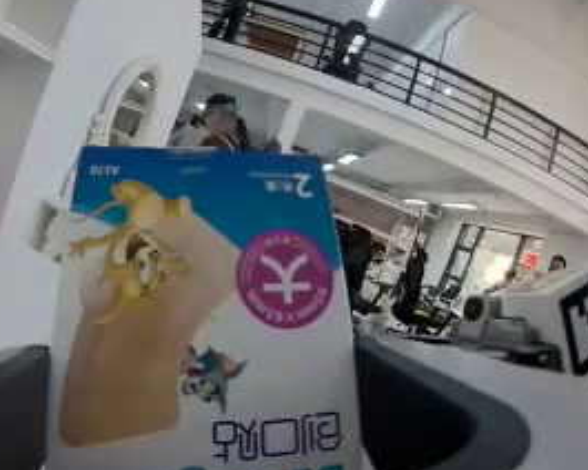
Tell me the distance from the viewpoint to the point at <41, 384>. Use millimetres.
Around 75 millimetres.

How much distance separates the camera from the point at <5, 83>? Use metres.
Around 0.646 metres.

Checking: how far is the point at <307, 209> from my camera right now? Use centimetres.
Around 11.4 centimetres.

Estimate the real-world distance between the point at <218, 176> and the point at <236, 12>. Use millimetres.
Around 4979 millimetres.

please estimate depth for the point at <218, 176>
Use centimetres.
Around 10.7 centimetres.

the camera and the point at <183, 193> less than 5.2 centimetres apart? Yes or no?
No.

